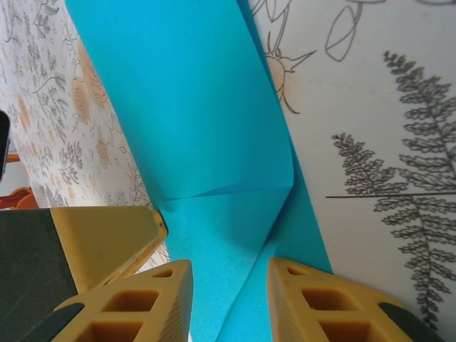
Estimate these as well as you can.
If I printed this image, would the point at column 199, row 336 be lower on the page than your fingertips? yes
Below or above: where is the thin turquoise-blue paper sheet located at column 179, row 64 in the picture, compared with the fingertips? above
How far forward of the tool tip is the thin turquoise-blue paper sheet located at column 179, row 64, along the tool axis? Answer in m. about 0.034 metres
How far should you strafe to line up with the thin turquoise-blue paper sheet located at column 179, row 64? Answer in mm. 17 millimetres left
